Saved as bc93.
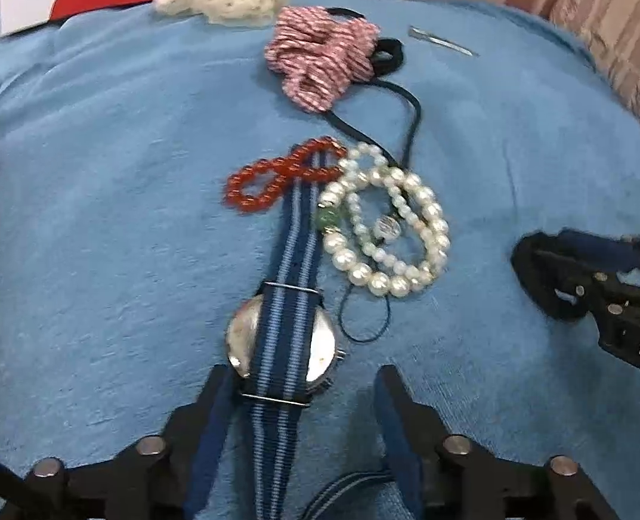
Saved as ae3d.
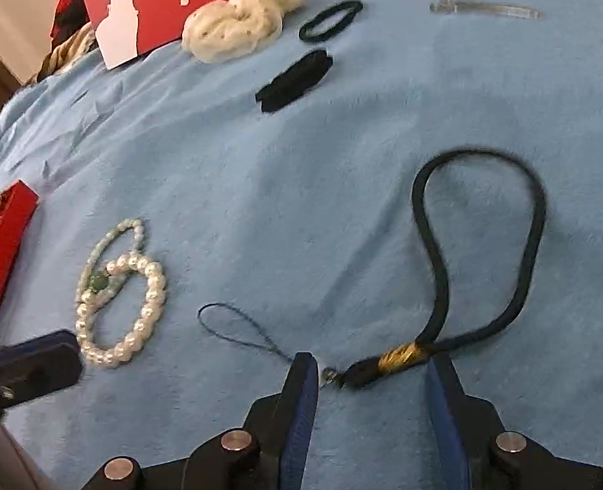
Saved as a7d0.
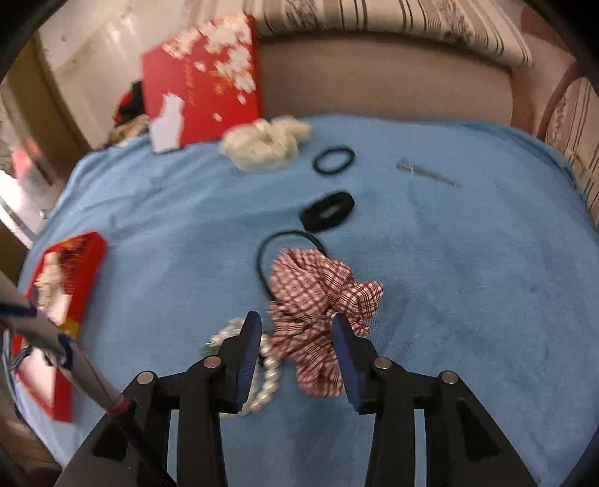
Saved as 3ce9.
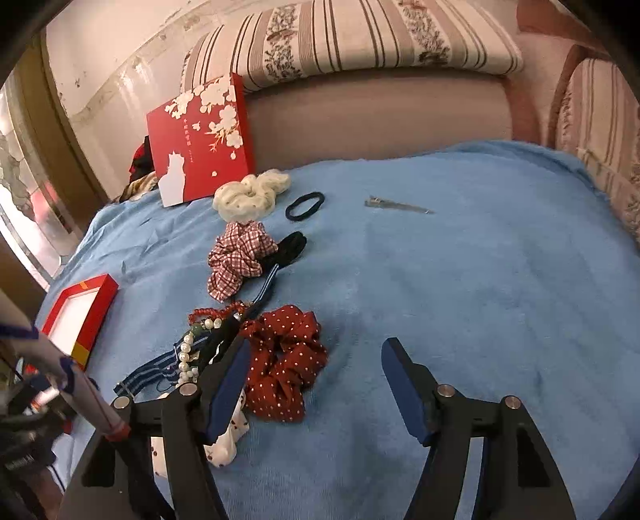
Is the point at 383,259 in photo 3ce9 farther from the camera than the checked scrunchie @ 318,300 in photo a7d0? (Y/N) Y.
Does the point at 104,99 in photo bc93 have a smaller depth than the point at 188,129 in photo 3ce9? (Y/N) Y.
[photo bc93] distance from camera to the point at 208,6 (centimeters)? 24.4
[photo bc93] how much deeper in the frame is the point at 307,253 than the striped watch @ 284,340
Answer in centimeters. 3.0
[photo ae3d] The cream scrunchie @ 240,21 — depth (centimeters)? 31.5
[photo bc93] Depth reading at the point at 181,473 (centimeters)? 6.5
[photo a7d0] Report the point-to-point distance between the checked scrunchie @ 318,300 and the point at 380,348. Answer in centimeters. 6.2
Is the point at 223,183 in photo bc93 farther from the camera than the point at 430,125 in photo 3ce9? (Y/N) N.
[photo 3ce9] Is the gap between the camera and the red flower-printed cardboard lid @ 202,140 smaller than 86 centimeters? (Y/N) Y.
